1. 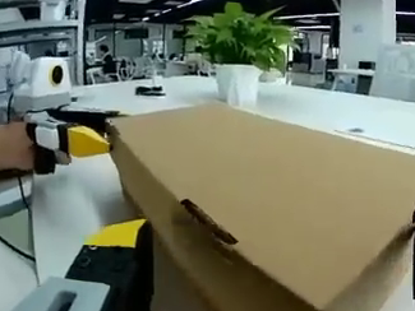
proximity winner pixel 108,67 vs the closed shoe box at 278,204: closed shoe box at 278,204
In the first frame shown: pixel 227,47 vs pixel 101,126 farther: pixel 227,47
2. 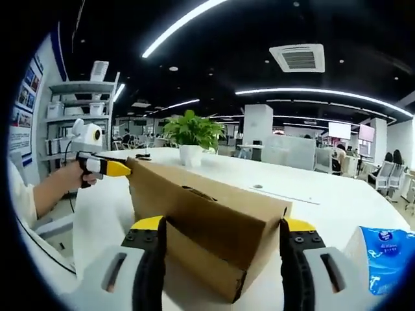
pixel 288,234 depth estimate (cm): 7.5
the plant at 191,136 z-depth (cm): 74.5
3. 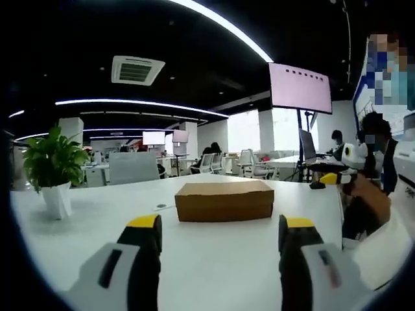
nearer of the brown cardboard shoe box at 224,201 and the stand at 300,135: brown cardboard shoe box
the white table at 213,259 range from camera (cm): 22.5
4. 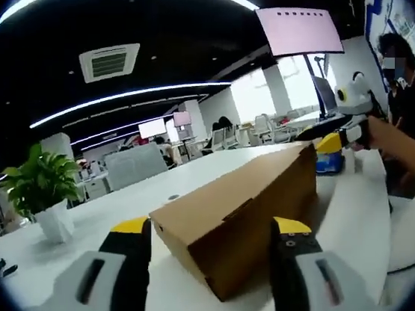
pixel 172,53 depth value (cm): 265.5
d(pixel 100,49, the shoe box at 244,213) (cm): 246.7
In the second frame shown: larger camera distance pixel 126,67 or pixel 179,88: pixel 179,88
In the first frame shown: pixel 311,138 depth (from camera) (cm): 18.0
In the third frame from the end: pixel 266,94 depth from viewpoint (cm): 414.9
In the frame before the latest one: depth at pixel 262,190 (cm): 38.6
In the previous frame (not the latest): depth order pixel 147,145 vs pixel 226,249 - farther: pixel 147,145
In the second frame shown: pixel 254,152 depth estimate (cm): 430.3
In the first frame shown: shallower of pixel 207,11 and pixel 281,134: pixel 281,134
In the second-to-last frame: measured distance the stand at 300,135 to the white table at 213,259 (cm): 93.3
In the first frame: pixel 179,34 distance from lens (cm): 537.1
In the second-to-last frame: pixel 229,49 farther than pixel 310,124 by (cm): 43.5
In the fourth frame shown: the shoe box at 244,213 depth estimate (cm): 14.3
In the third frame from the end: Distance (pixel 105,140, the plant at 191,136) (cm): 195.6
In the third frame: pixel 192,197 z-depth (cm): 38.0
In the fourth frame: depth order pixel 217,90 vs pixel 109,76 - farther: pixel 217,90
